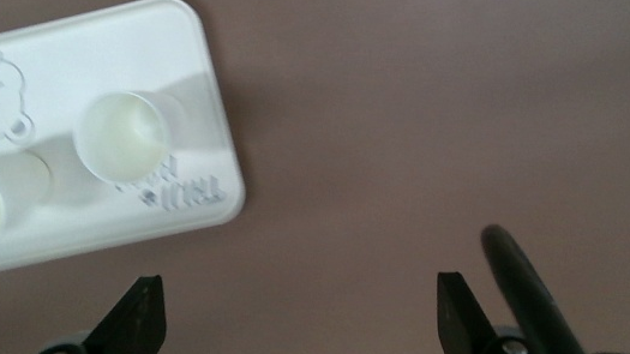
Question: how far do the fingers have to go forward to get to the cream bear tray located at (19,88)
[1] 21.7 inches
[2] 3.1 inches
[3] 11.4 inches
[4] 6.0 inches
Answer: [3] 11.4 inches

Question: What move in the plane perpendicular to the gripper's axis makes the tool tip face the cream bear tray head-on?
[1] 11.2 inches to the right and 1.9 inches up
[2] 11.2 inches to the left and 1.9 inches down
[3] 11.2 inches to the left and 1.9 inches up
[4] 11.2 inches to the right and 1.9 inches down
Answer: [3] 11.2 inches to the left and 1.9 inches up

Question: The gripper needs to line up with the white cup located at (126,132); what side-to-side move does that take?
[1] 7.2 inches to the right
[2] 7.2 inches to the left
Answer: [2] 7.2 inches to the left

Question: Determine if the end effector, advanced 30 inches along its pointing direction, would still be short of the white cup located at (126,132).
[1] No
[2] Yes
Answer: [1] No

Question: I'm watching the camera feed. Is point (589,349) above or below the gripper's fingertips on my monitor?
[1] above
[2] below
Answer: [2] below

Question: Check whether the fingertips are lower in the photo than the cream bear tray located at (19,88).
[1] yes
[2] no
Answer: [1] yes

